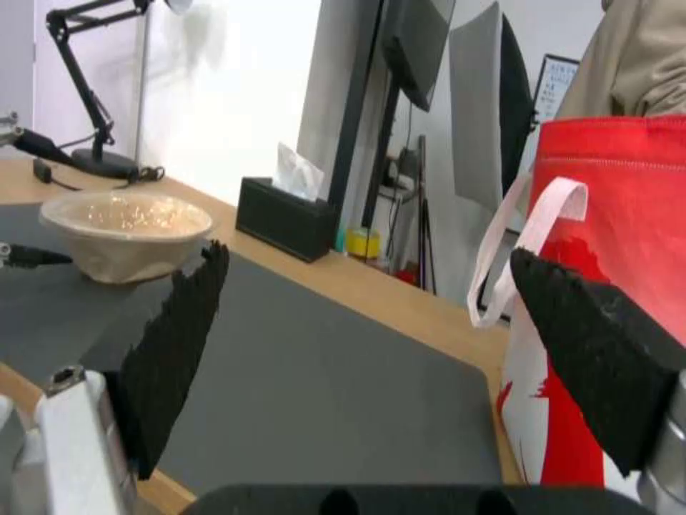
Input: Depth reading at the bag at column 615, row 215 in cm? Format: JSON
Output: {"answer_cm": 24.6}
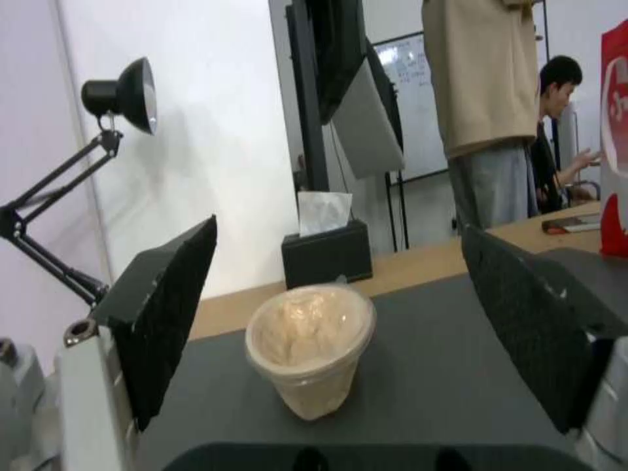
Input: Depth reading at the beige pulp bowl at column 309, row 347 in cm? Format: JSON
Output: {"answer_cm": 42.5}
